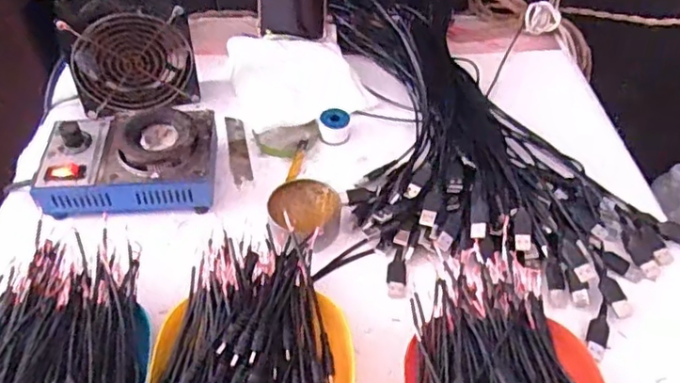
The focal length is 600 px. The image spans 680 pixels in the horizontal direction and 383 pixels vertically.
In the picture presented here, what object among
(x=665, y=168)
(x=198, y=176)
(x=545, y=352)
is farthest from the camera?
(x=665, y=168)

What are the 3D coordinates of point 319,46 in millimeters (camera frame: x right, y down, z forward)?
(-23, -161, 669)

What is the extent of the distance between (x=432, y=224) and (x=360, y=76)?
22.8 cm

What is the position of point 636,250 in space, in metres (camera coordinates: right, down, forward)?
(0.252, 0.050, 0.513)

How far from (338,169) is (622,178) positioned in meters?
0.272

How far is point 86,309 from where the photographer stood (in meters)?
0.428

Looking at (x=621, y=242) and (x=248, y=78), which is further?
(x=248, y=78)

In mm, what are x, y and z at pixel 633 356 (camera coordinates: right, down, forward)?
(222, 125, 457)

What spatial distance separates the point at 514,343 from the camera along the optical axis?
40.6 cm

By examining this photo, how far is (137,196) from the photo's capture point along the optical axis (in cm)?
51.8

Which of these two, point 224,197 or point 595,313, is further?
point 224,197

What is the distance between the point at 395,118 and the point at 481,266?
242 mm

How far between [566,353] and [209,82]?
0.443 meters

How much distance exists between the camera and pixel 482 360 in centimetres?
40.0

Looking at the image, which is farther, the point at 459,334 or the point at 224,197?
the point at 224,197

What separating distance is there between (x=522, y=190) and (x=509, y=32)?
29.5cm

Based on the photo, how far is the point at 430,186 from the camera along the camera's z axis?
0.526 meters

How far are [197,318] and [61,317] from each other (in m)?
0.094

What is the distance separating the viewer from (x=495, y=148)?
1.834 ft

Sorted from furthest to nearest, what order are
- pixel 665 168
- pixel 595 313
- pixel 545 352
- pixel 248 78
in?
1. pixel 665 168
2. pixel 248 78
3. pixel 595 313
4. pixel 545 352

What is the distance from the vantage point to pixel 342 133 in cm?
61.6

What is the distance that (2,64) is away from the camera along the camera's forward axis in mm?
875

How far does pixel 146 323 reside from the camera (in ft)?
1.416
